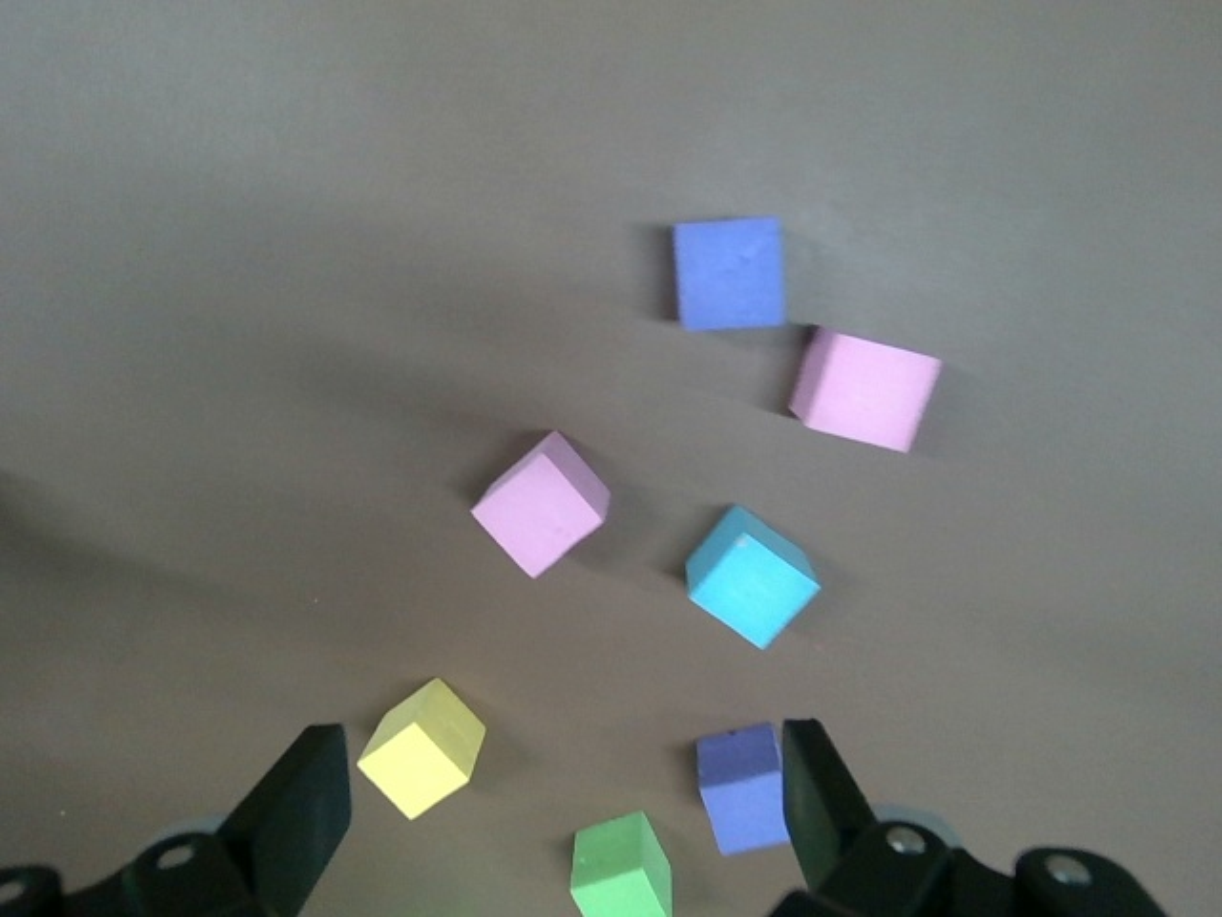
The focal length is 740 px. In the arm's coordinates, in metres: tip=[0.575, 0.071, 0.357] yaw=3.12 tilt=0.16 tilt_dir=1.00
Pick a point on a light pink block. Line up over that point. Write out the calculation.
Light pink block: pixel (548, 501)
Where the gripper would land: (636, 418)
Error right in the picture: about -0.052 m
Error up in the picture: about -0.041 m
Picture right, in the arm's axes = (cos(yaw), sin(yaw)) = (cos(3.12), sin(3.12)) = (-1.000, 0.022)
Picture up, in the arm's axes = (-sin(yaw), cos(yaw)) = (-0.022, -1.000)
Move = error right * picture right + error up * picture up = -0.052 * (-1.000, 0.022) + (-0.041) * (-0.022, -1.000) = (0.053, 0.040) m
Goal = tip + move = (0.575, 0.071) + (0.053, 0.040) = (0.628, 0.111) m
Length of the move = sqrt(0.053^2 + 0.040^2) = 0.066 m
Lined up before moving (within 0.02 m)? 0.066 >= 0.02, so no
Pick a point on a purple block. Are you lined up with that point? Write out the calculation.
Purple block: pixel (736, 763)
Where the gripper would land: (636, 418)
Error right in the picture: about 0.073 m
Error up in the picture: about -0.249 m
Picture right, in the arm's axes = (cos(yaw), sin(yaw)) = (cos(3.12), sin(3.12)) = (-1.000, 0.022)
Picture up, in the arm's axes = (-sin(yaw), cos(yaw)) = (-0.022, -1.000)
Move = error right * picture right + error up * picture up = 0.073 * (-1.000, 0.022) + (-0.249) * (-0.022, -1.000) = (-0.068, 0.251) m
Goal = tip + move = (0.575, 0.071) + (-0.068, 0.251) = (0.507, 0.322) m
Length of the move = sqrt((-0.068)^2 + 0.251^2) = 0.260 m
Lined up (within 0.02 m)? 0.260 >= 0.02, so no
